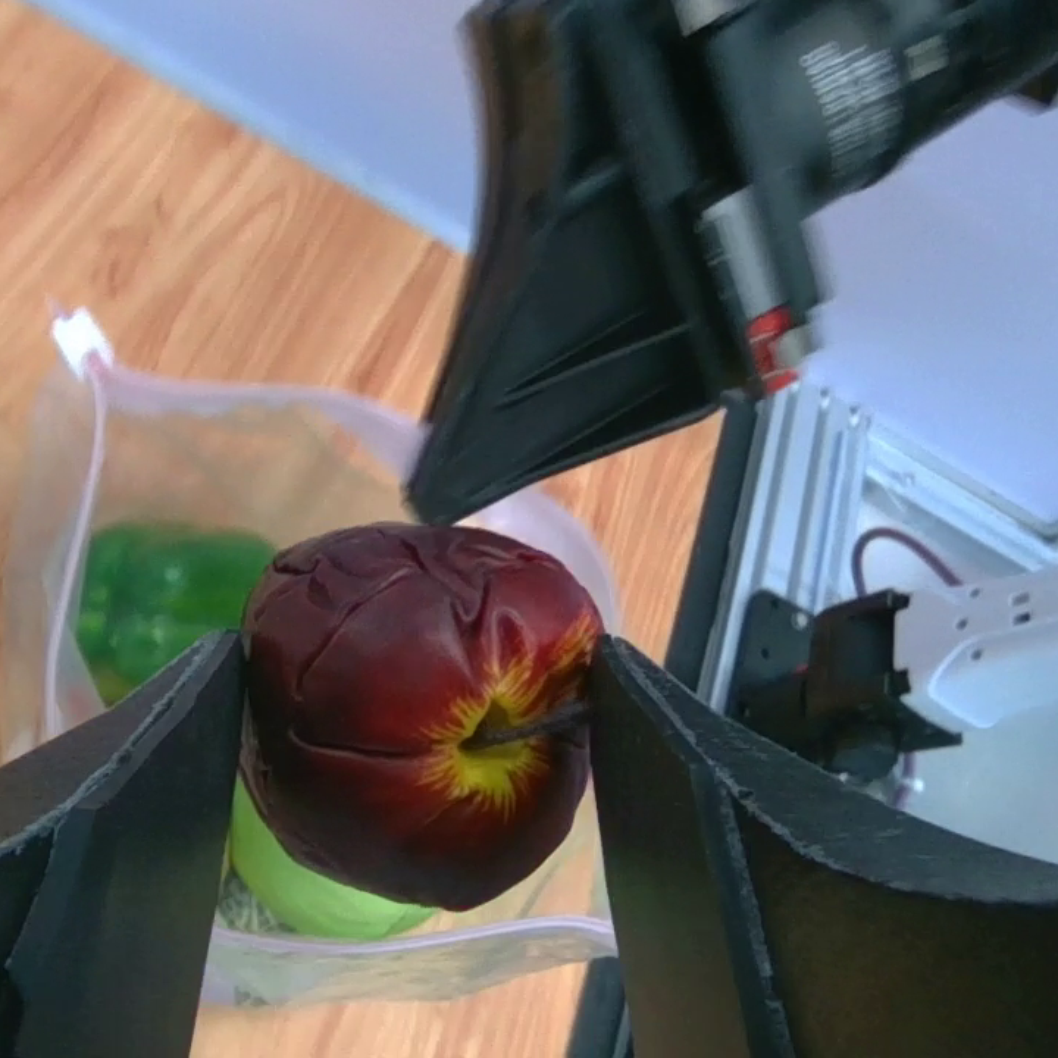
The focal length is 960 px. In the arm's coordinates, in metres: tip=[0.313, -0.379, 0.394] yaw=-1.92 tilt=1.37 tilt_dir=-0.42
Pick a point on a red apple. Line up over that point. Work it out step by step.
Red apple: at (425, 626)
Where the gripper would land: (417, 659)
Gap right in the image ~ -0.005 m
Gap up in the image ~ -0.003 m
Image right, in the arm's axes = (cos(yaw), sin(yaw)) = (cos(-1.92), sin(-1.92)) = (-0.342, -0.940)
Image up, in the arm's axes = (-sin(yaw), cos(yaw)) = (0.940, -0.342)
Move = gap right * image right + gap up * image up = -0.005 * (-0.342, -0.940) + (-0.003) * (0.940, -0.342) = (-0.001, 0.006) m
Goal = tip + move = (0.313, -0.379) + (-0.001, 0.006) = (0.312, -0.373) m
Distance to move = sqrt((-0.001)**2 + 0.006**2) = 0.006 m
Lined up before the move (within 0.02 m)? 0.006 < 0.02, so yes
